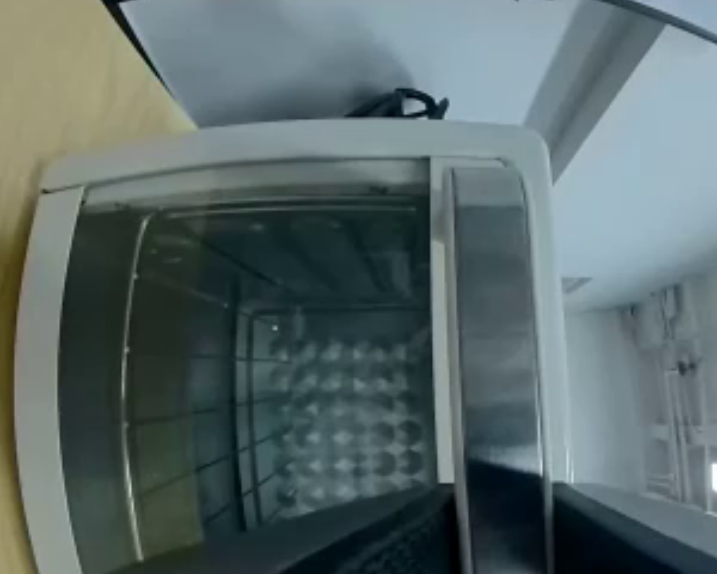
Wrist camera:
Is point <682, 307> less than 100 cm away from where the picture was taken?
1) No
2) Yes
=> 1
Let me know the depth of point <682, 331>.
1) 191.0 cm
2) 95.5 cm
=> 1
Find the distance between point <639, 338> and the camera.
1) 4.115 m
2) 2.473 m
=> 2
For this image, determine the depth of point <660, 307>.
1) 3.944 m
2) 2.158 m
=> 2
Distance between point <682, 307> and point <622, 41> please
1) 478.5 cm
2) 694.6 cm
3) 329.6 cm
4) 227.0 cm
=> 4
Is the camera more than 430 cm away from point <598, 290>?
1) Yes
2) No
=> 2
